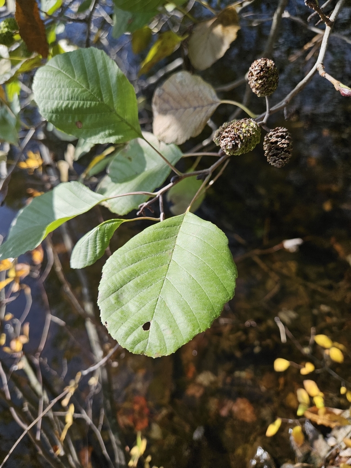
What's the depth to the alder cone at x=237, y=136, in centimeters? Roughly is fine. Number only.
Answer: 15
I need to know: is the brown alder cone at x=278, y=146 nearer the camera than the pale dried leaf at x=183, y=108 is?
Answer: Yes.
Please verify whether the lens is less than 30 cm from pixel x=108, y=270.
Answer: Yes.
How far into the scene is pixel x=147, y=183, counting from the camera, in centimeters? Roughly is fine. Number only.
Answer: 21
Which is further into the scene, pixel x=115, y=101 or pixel x=183, y=250?
Answer: pixel x=115, y=101
Using depth, how far is the alder cone at x=237, y=136 from the brown alder cone at x=278, y=146, in centimeters? Roughly is fine. Number only.
Answer: 2
